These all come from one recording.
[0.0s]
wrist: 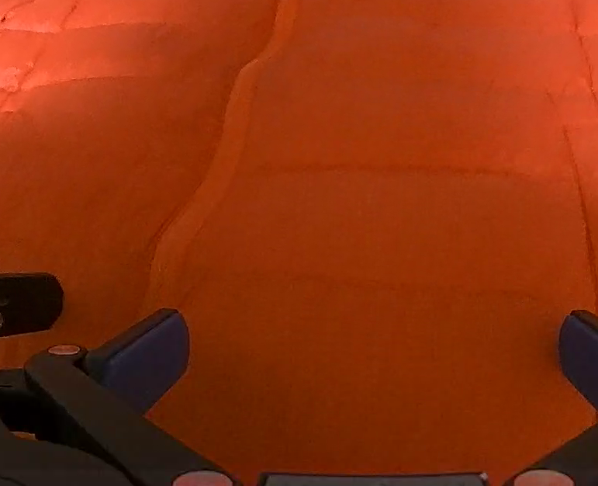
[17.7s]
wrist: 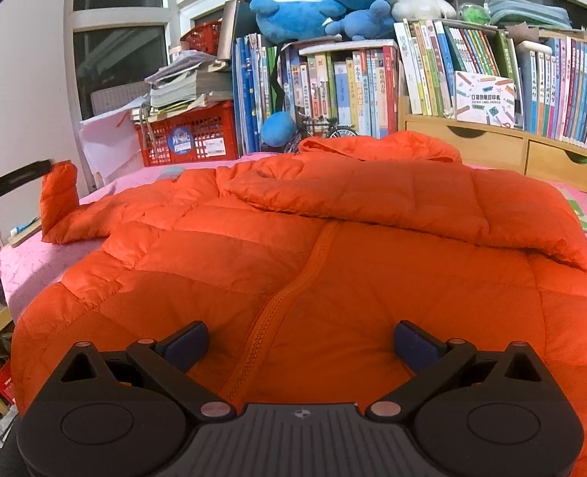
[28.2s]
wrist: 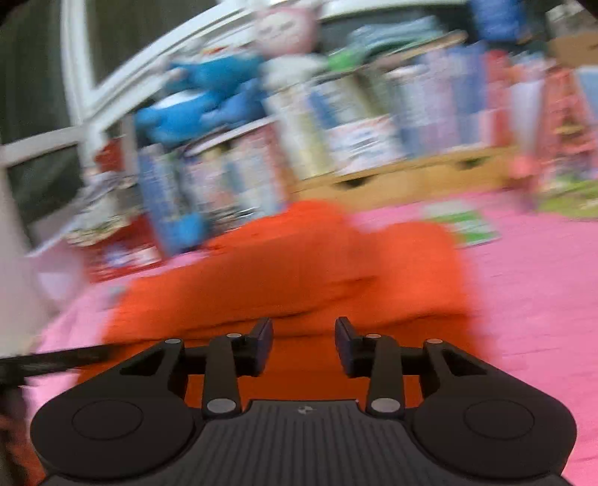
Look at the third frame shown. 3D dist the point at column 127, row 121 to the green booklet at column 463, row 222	28.5 inches
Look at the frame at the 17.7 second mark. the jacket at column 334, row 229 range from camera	8.8 inches
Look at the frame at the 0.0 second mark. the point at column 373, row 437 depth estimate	5.9 inches
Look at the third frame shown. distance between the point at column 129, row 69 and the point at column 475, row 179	38.5 inches
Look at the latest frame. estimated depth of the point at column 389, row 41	17.1 inches
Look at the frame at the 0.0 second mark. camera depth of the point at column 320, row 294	6.9 inches
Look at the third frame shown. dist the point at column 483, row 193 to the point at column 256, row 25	24.0 inches
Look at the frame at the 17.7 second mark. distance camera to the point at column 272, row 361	4.9 inches
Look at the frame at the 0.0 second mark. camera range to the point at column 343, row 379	6.4 inches
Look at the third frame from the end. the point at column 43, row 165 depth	9.4 inches
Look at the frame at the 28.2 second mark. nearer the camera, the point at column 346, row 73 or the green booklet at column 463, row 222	The green booklet at column 463, row 222
